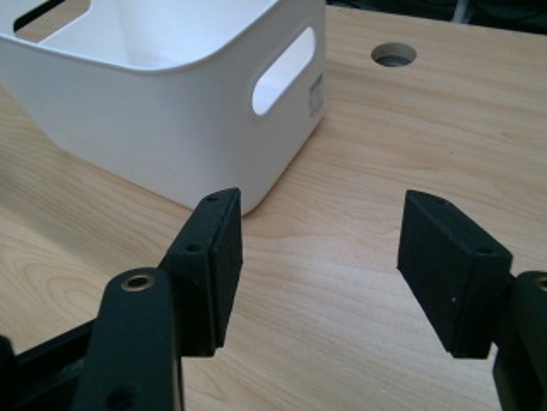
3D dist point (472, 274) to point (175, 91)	16.7 cm
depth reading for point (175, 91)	19.2 cm
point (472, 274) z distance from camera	7.2 cm
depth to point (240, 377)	23.3 cm
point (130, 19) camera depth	40.9 cm
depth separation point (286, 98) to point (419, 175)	4.1 cm
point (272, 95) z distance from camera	38.1 cm
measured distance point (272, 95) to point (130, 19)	18.0 cm
